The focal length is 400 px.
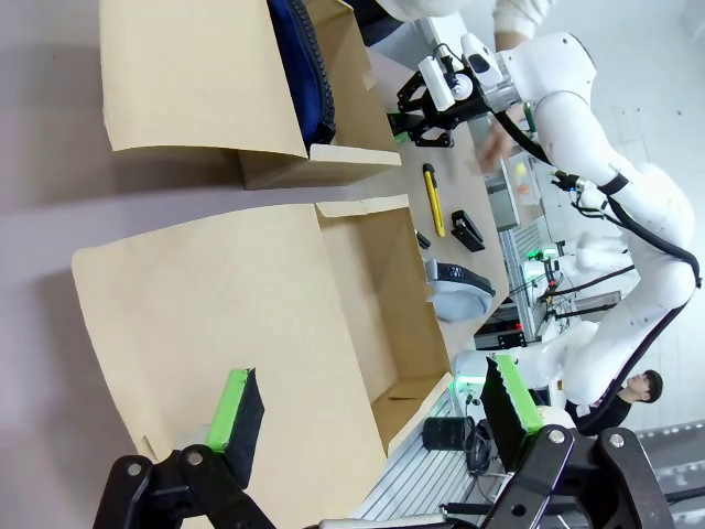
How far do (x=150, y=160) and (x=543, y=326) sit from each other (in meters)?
2.223

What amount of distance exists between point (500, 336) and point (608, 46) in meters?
2.524

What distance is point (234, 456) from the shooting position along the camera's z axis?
0.323ft

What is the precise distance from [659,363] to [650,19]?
2.879 metres

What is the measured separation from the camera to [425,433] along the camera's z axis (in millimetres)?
833

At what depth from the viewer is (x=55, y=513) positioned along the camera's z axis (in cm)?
18.0

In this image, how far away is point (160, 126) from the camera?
19.7 cm

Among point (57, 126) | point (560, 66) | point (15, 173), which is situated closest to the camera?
point (15, 173)

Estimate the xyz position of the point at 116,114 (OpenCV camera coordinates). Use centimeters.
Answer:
(-12.0, -8.0, 16.7)

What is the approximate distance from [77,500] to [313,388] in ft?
0.654

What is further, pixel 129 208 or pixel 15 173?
pixel 129 208

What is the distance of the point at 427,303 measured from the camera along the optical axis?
0.498 meters

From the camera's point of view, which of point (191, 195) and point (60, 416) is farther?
point (191, 195)

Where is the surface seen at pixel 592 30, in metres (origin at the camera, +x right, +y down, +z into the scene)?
(1.898, -1.901, 2.329)

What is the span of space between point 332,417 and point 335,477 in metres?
0.049

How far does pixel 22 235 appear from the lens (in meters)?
0.206

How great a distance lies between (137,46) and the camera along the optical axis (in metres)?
0.184

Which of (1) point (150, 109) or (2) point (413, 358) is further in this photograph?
(2) point (413, 358)

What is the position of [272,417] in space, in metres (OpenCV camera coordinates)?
(-0.053, 0.097, 0.250)

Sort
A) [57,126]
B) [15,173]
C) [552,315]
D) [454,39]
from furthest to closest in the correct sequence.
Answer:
[552,315] → [454,39] → [57,126] → [15,173]

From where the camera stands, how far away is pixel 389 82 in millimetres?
708

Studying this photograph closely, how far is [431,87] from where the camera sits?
0.498m

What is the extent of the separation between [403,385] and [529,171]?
5.753 feet
